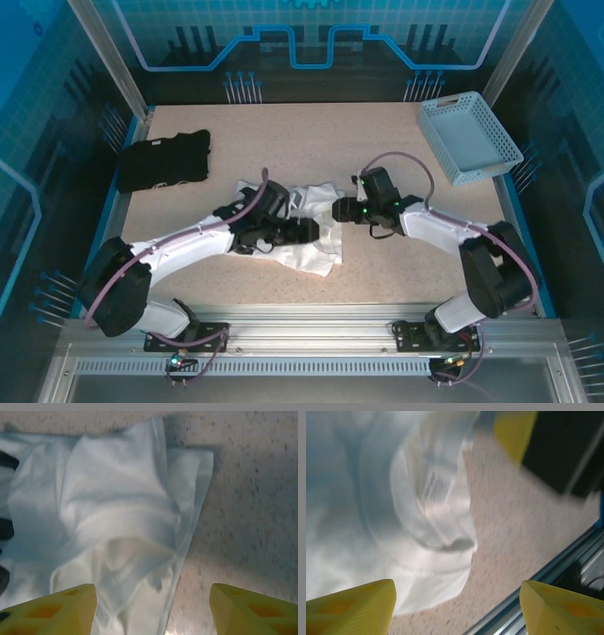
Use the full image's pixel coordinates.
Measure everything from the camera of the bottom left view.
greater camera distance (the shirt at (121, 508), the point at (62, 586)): The point at (62, 586)
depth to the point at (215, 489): 0.143 m
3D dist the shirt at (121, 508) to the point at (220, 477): 0.080 m
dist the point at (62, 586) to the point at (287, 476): 0.194 m
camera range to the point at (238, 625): 0.064 m
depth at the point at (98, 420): 0.201 m
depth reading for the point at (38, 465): 0.222 m
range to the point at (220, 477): 0.142 m
